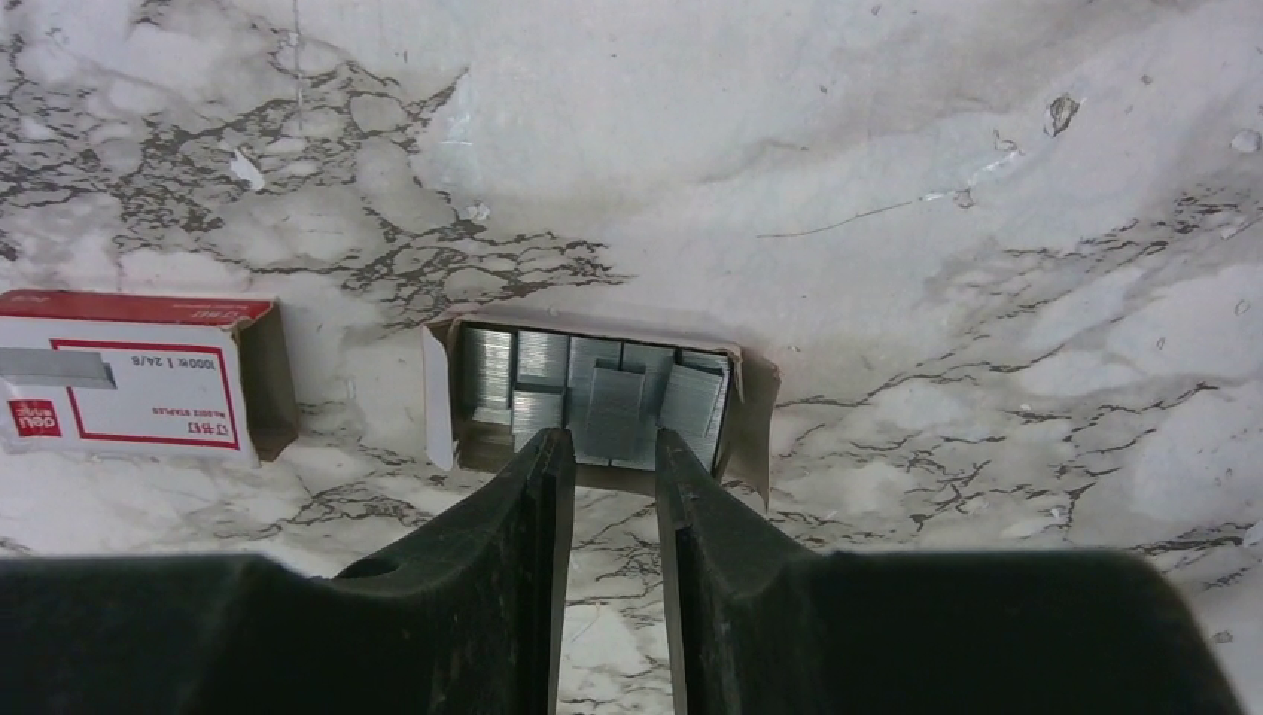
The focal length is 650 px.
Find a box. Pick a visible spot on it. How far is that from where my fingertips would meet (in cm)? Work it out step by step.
Where the fingertips would meet: at (612, 443), depth: about 14.9 cm
Box: at (137, 373), depth: about 15.3 cm
Ahead = object depth - fingertip depth = 15.3 - 14.9 = 0.4 cm
Right of the fingertips: about -11.4 cm
Down from the fingertips: about -1.6 cm
Total distance = sqrt(ahead^2 + right^2 + down^2) = sqrt(0.4^2 + (-11.4)^2 + (-1.6)^2) = 11.5 cm
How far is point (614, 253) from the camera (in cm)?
15.5
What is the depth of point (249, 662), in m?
0.032
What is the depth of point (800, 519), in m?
0.180
